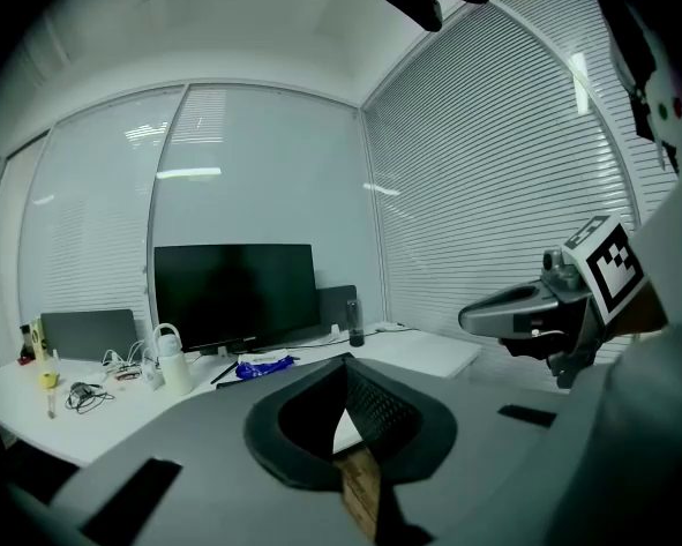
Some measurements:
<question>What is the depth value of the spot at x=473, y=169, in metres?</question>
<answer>around 0.538 m</answer>
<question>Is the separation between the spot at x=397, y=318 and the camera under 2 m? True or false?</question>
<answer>true</answer>
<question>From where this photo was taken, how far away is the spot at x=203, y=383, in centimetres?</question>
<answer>around 42.4 cm</answer>
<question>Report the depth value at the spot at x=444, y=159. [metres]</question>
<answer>around 0.644 m</answer>
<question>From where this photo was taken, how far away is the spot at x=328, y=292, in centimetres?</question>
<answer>around 88.4 cm</answer>
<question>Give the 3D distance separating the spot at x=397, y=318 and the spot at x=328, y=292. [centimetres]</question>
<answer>around 47.6 cm</answer>
